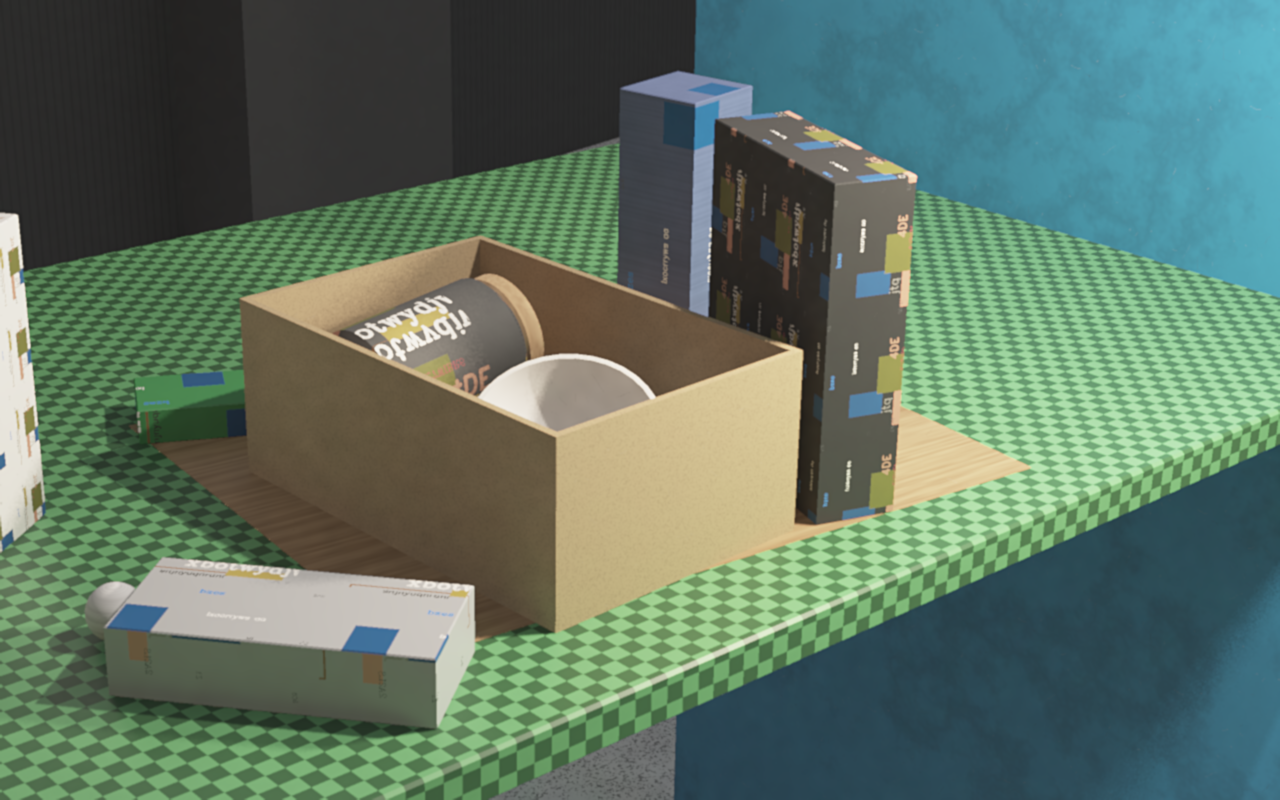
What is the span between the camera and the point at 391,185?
4442 millimetres

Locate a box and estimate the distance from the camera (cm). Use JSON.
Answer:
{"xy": [292, 642], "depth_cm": 109.5}

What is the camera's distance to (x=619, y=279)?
162.4 centimetres

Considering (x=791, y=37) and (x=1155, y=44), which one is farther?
(x=791, y=37)

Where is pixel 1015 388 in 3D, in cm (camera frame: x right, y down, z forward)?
(27.5, -0.8, 155.7)

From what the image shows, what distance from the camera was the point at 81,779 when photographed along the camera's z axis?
1.048m

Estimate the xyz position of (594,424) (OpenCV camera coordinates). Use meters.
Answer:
(-0.025, 0.013, 1.169)

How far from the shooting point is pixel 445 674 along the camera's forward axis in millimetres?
1106

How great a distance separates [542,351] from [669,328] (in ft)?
0.296

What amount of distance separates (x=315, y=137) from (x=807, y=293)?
310.8 cm

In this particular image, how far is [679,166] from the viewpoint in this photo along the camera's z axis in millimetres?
1556

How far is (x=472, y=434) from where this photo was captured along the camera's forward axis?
1206 millimetres

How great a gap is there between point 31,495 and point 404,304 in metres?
0.259

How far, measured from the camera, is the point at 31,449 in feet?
4.268

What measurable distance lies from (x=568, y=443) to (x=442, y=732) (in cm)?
17.3

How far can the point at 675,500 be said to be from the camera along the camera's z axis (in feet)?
4.059

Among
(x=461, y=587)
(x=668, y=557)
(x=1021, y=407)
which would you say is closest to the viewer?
(x=461, y=587)

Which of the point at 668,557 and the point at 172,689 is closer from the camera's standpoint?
the point at 172,689
